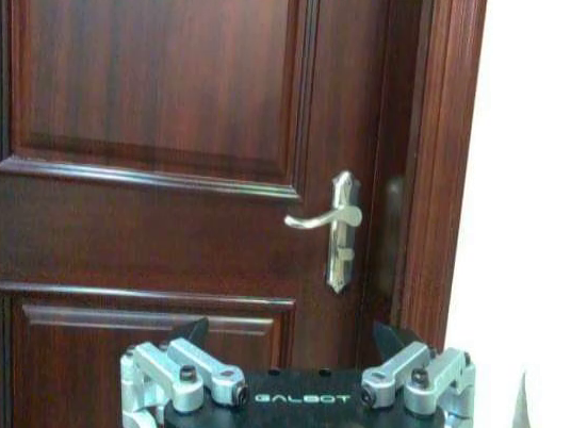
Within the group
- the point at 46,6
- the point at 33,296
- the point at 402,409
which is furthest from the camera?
the point at 33,296

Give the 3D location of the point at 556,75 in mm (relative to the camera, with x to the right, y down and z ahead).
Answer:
(372, -143, 485)

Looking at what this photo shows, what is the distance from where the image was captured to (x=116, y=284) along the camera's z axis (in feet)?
1.649

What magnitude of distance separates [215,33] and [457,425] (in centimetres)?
46.7

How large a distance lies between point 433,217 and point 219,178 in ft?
0.982

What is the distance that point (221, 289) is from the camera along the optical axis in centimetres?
52.9

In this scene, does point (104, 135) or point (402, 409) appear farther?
point (104, 135)

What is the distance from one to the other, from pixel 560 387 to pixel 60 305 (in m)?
0.753

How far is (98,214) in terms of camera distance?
0.489m

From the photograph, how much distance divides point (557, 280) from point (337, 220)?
1.071 feet

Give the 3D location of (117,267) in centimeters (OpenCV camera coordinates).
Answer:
(-24.8, 6.0, 50.0)

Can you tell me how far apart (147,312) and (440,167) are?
442 millimetres

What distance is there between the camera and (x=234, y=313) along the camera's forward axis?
0.536 metres

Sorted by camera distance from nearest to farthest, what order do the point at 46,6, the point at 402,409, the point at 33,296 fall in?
the point at 402,409 → the point at 46,6 → the point at 33,296

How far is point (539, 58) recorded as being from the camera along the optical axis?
0.479 m

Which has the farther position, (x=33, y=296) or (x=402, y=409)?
(x=33, y=296)

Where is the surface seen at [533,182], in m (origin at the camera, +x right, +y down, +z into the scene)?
(0.348, -0.033, 0.495)

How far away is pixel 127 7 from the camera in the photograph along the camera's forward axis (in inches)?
18.49

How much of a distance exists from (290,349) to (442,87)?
1.187ft

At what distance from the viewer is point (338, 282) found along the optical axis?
1.797 feet

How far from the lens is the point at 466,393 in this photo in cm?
15.0

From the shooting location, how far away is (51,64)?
0.460m
